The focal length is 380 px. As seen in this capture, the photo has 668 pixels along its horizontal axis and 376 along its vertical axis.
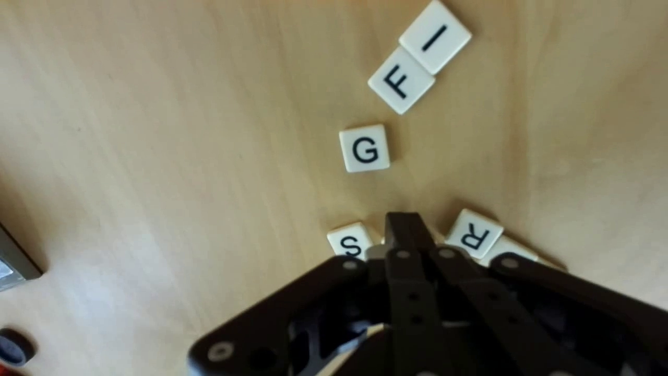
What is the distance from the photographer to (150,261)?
0.723 ft

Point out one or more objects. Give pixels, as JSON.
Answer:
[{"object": "partly covered tile", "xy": [512, 247]}]

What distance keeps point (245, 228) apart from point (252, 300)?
0.155ft

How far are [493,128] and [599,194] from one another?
5.0cm

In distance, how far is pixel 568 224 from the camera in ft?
0.52

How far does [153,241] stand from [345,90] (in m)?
0.14

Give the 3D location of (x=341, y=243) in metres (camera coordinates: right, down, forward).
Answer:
(0.002, 0.025, 0.181)

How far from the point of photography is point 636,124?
0.452 ft

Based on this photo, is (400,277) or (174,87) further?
(174,87)

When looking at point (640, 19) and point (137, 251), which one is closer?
point (640, 19)

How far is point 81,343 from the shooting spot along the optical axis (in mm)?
270

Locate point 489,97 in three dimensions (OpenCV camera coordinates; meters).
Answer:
(0.058, -0.035, 0.144)

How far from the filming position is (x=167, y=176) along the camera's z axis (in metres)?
0.19

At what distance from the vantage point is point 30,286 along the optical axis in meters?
0.25

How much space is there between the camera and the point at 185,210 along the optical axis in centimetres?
19.9

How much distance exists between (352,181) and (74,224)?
167 mm

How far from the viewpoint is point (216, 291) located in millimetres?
219

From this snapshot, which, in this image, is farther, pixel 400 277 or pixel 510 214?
pixel 510 214
